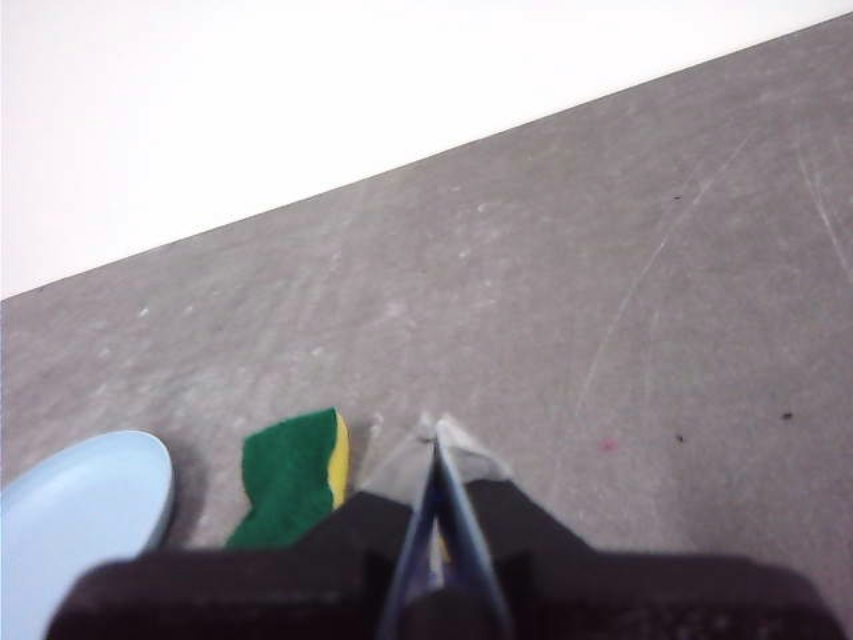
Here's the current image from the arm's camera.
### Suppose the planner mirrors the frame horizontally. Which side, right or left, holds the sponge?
Right.

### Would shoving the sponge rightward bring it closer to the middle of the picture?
Yes.

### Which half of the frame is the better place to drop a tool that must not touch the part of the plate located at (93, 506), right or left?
Right.

